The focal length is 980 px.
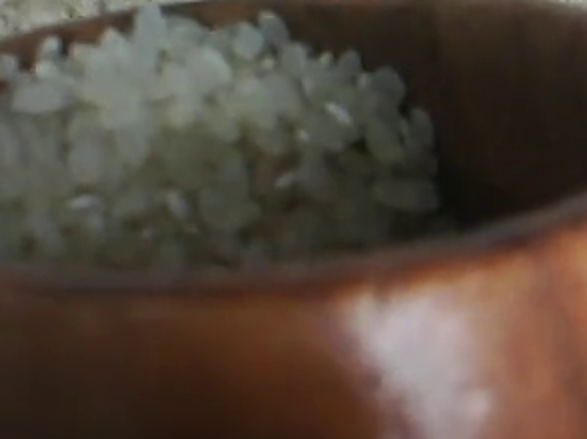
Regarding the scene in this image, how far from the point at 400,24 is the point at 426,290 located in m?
0.06

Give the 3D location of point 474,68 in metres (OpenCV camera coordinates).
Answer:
(0.020, -0.017, 0.108)

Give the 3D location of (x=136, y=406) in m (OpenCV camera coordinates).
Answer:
(-0.009, 0.011, 0.058)

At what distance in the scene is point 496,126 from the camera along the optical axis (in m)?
0.11

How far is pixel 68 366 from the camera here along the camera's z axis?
0.06 meters

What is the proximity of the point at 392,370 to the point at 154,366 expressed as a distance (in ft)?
0.04

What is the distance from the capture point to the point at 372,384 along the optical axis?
0.06 meters

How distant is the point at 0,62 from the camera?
103 mm

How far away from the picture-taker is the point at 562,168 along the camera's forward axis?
10.2 cm

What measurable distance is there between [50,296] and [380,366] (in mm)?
20

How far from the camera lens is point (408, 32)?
0.364 ft

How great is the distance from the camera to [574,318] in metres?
0.06

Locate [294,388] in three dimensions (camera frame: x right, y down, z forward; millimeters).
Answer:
(0, 10, 57)

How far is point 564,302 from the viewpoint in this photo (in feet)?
0.20

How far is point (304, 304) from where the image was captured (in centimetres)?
5.6
